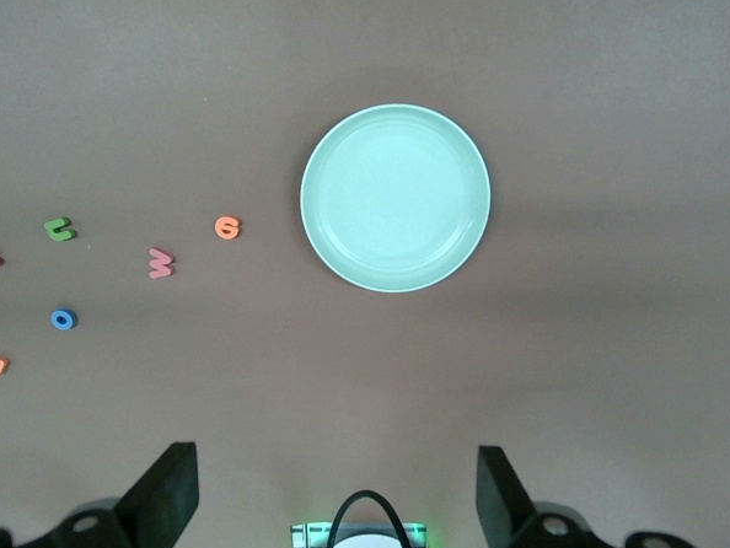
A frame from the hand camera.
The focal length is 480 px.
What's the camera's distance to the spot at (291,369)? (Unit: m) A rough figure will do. I'd estimate 0.60 meters.
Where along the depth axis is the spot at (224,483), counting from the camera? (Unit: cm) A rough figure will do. Approximately 66 centimeters.
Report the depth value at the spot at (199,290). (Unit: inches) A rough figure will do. Depth: 22 inches.
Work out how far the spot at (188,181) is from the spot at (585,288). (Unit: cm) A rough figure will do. 47 centimeters
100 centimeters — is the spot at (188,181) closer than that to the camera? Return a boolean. true
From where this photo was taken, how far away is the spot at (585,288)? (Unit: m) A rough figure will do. Depth: 0.56 meters.
